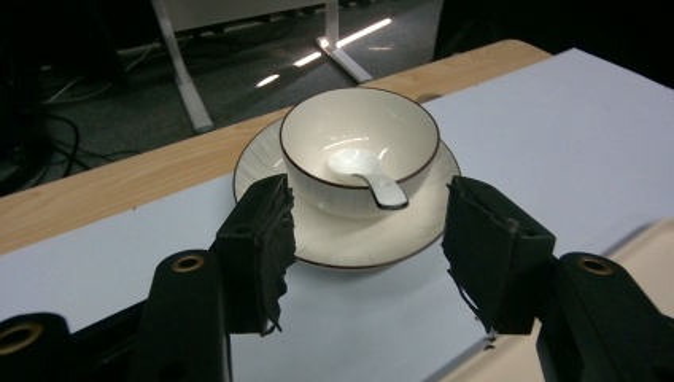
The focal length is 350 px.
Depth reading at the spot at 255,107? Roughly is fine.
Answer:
About 150 cm.
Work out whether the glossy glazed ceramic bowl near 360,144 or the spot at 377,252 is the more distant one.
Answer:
The glossy glazed ceramic bowl near 360,144.
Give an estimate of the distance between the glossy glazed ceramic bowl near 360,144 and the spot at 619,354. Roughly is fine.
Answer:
About 26 cm.
